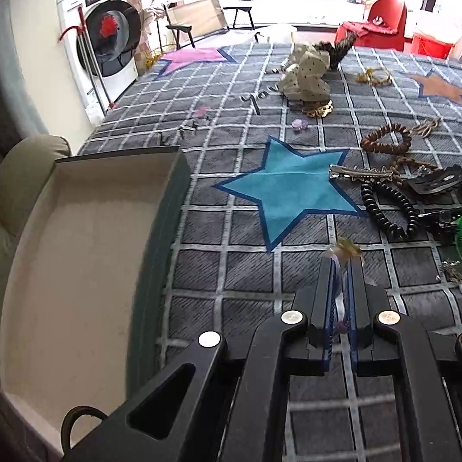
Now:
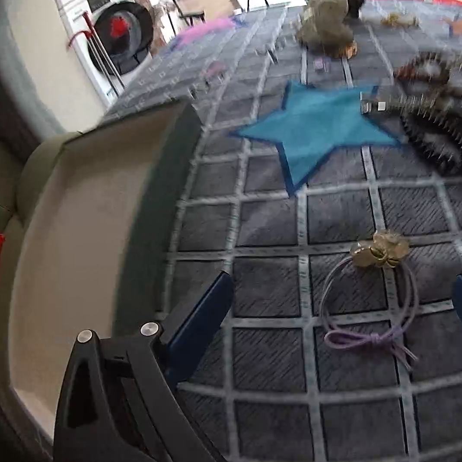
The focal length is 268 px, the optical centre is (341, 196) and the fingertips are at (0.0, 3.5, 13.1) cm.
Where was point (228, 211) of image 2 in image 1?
[217, 258]
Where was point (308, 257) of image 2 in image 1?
[281, 302]
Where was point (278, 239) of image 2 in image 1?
[258, 286]
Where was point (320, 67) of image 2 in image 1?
[297, 128]
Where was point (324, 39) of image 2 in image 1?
[303, 97]
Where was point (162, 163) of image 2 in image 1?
[162, 212]
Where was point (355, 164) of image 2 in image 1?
[320, 228]
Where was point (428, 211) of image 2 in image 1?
[376, 271]
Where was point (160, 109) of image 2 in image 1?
[155, 152]
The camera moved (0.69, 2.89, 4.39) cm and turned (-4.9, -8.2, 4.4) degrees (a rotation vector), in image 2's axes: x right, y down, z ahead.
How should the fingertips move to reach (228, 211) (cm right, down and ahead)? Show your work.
Match in image 1: (217, 258)
Lens distortion: too large to triangulate
Depth ≈ 16.2 cm
Right of the camera ≈ -7.3 cm
Down from the camera ≈ 0.9 cm
Offset = (right, down, depth) − fingertips = (-7.3, 0.9, 16.2) − (0.0, 3.5, 13.1) = (-7.3, -2.6, 3.1) cm
Is that point where the fingertips would close? no
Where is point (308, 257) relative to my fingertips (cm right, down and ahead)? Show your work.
Match in image 1: (281, 302)
Lens distortion: too large to triangulate
Depth ≈ 14.3 cm
Right of the camera = (x − centre x) × depth ÷ focal length = (308 − 341) × 14.3 ÷ 268 = -1.8 cm
Down from the camera = (y − centre y) × depth ÷ focal length = (257 − 196) × 14.3 ÷ 268 = 3.3 cm
Offset = (right, down, depth) − fingertips = (-1.8, 3.3, 14.3) − (0.0, 3.5, 13.1) = (-1.8, -0.2, 1.2) cm
Is that point where the fingertips would close? maybe
